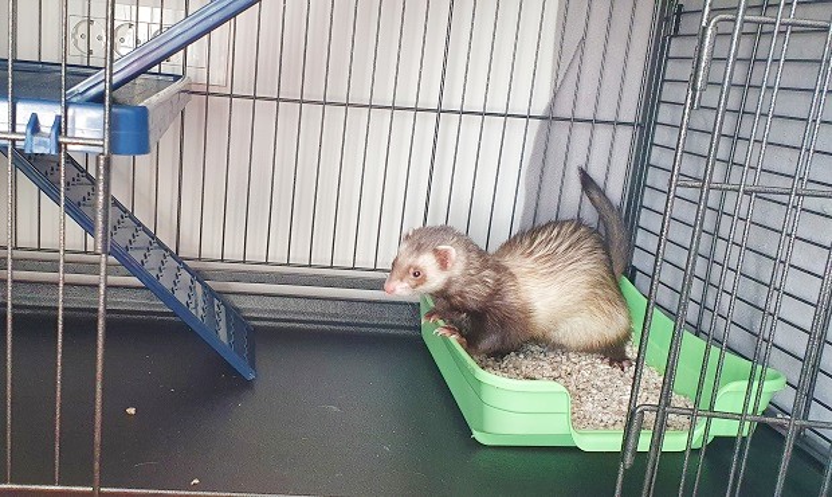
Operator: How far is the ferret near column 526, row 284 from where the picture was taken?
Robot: Approximately 136.6 centimeters.
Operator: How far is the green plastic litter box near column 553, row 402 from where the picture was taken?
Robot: Approximately 118.3 centimeters.
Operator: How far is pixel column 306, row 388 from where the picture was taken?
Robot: Approximately 129.6 centimeters.
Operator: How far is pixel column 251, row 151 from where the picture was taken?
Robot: Approximately 145.6 centimeters.
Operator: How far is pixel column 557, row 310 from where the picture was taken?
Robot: Approximately 137.0 centimeters.
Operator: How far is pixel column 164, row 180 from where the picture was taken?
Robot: Approximately 146.1 centimeters.
